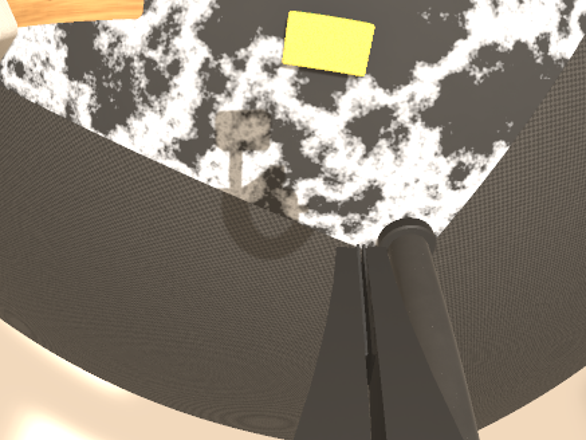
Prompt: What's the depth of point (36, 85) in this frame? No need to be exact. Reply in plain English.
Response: Estimated at 40cm.

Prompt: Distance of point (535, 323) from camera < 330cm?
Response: Yes.

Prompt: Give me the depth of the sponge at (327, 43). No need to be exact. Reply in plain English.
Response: The depth is 31cm.

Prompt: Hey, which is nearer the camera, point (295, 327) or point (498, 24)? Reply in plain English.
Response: It's point (498, 24).

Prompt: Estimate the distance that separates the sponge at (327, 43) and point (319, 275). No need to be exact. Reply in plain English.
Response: The distance is about 160cm.

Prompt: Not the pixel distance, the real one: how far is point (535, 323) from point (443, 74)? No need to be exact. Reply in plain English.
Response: ~256cm

